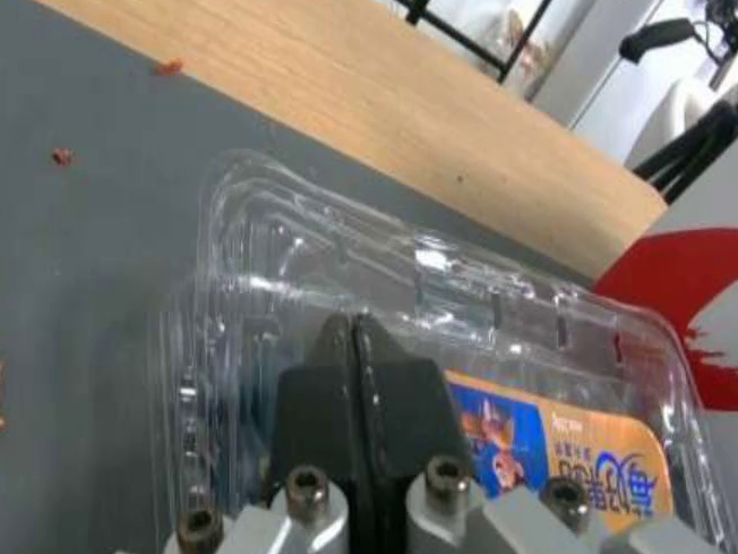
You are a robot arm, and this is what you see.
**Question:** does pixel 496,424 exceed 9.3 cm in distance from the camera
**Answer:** Yes

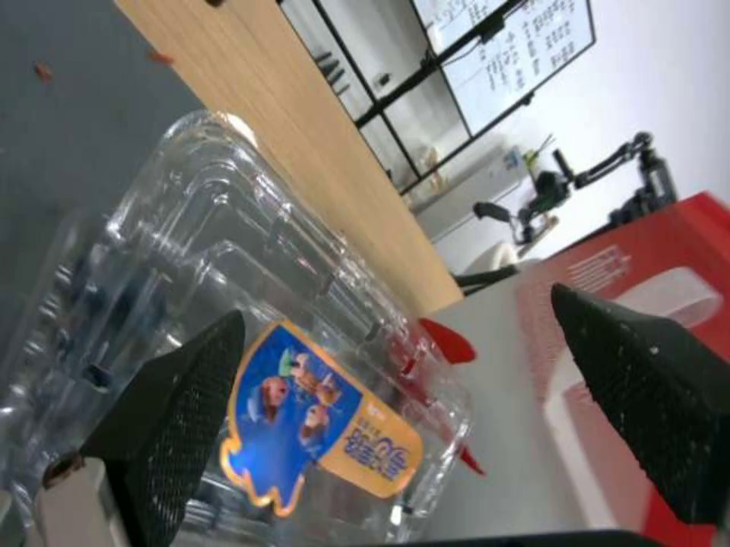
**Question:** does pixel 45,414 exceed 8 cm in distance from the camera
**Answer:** Yes

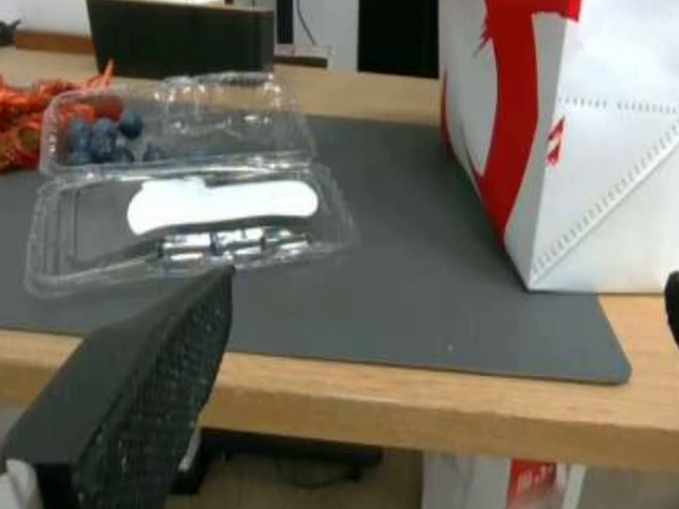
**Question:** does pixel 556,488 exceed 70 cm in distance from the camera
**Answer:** Yes

